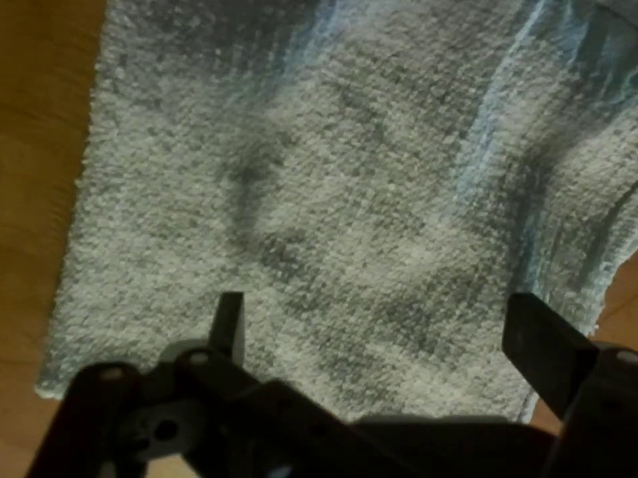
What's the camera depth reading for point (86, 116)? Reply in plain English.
The camera is 16.1 cm from point (86, 116).

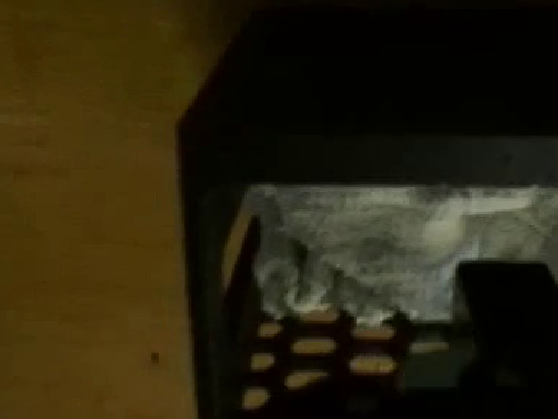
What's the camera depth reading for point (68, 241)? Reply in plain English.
The camera is 35.9 cm from point (68, 241).

